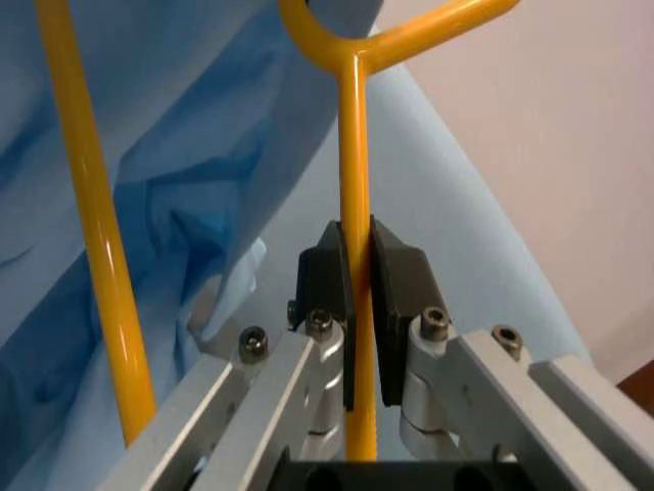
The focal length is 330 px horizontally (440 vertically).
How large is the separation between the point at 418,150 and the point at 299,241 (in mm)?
190

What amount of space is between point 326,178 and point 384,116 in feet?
0.327

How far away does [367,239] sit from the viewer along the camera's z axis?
0.420 ft

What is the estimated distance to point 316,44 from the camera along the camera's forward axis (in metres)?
0.130

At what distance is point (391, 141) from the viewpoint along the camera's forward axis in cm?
44.6

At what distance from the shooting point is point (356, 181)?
0.127 m

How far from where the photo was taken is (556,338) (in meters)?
0.462

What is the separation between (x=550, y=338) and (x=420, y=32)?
1.509 feet

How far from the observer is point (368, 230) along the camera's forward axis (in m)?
0.130

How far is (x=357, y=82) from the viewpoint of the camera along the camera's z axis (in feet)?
0.426

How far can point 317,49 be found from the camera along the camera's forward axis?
13.0 cm

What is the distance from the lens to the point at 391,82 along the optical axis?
43.9cm

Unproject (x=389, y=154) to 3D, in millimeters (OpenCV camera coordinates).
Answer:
(89, -92, 448)

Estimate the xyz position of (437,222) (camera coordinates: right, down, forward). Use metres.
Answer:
(0.156, -0.024, 0.455)

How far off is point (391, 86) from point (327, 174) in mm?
121

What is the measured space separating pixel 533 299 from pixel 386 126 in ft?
0.894

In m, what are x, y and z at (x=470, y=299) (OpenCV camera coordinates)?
(0.205, 0.056, 0.463)
